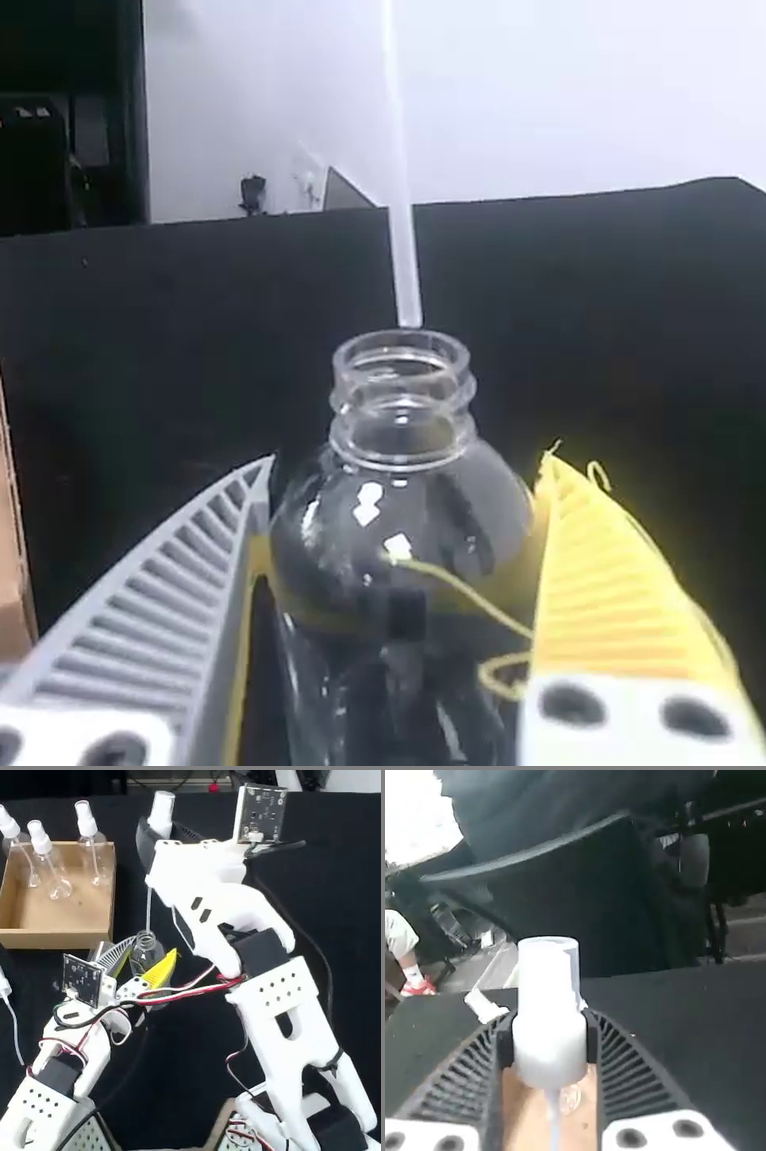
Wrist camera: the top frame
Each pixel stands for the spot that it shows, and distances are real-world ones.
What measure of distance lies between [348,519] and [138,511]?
0.215 meters

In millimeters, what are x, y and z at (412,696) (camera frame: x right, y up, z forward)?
(4, -46, 108)

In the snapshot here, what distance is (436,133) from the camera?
42.92 inches

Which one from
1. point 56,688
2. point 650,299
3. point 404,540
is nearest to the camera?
point 56,688

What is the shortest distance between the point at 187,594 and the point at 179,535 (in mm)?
12

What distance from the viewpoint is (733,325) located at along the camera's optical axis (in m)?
0.501

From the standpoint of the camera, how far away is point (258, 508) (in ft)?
0.381

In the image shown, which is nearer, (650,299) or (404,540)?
(404,540)

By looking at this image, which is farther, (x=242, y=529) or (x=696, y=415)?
(x=696, y=415)

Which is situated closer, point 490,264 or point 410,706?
point 410,706

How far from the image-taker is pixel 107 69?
151.1 centimetres

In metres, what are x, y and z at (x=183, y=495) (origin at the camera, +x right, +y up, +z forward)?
(-0.084, -0.047, 0.307)

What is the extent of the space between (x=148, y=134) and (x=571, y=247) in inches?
54.11

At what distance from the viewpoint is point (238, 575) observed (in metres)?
0.101

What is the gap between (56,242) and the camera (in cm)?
47.5

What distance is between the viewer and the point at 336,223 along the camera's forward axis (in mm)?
559

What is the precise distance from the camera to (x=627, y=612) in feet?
0.296

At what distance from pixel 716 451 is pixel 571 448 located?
0.081 metres

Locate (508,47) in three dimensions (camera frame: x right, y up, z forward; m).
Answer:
(0.161, 0.433, 0.930)

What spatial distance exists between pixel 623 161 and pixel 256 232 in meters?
0.502

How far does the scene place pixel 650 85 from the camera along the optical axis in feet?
2.560

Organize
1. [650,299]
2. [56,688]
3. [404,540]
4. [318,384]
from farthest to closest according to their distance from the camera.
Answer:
1. [650,299]
2. [318,384]
3. [404,540]
4. [56,688]

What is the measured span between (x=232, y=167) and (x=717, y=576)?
5.127 ft
